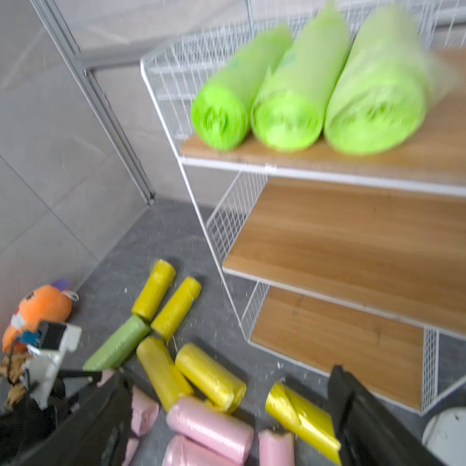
Input: In the wrist camera's image, what's the vertical gap between the yellow roll at column 299, row 414 and the gripper's pointing direction?
[A] 32.3cm down
[B] 32.3cm up
Output: A
Input: In this wrist-cam shot, is the pink roll at column 214, row 429 on the left or the right side of the fingers?
[A] left
[B] right
Output: A
Input: Which horizontal and vertical shift centers the end effector on the green roll at column 222, row 105?
[A] 1.2cm left / 8.1cm up
[B] 1.2cm left / 8.1cm down
Output: A
